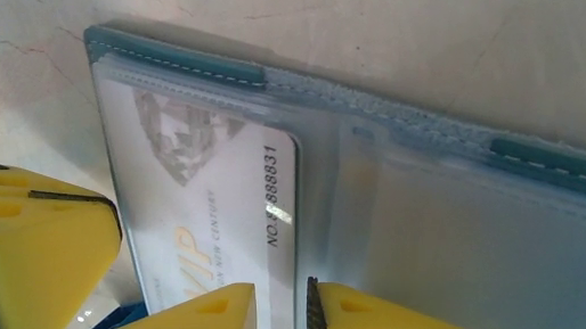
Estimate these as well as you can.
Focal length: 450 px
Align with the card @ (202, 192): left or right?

I'd say left.

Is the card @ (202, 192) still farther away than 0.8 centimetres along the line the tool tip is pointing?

yes

